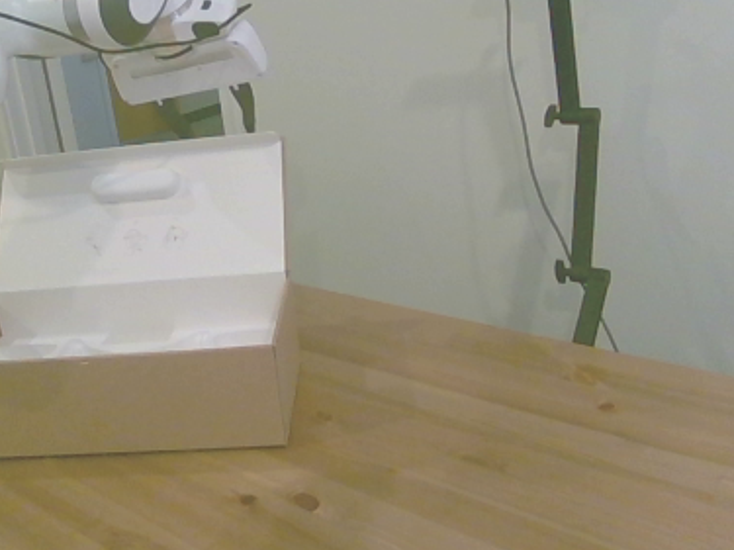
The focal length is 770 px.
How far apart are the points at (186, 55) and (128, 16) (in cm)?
15.0
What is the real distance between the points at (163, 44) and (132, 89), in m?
0.110
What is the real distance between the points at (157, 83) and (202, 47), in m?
0.093
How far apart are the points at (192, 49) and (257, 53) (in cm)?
7.9
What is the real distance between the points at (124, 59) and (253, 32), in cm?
16.7
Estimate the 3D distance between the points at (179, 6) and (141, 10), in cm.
8.9
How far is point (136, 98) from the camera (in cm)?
100.5
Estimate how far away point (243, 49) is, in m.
0.924
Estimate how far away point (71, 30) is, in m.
0.808
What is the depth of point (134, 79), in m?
0.984
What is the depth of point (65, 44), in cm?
82.7
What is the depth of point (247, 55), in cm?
93.2
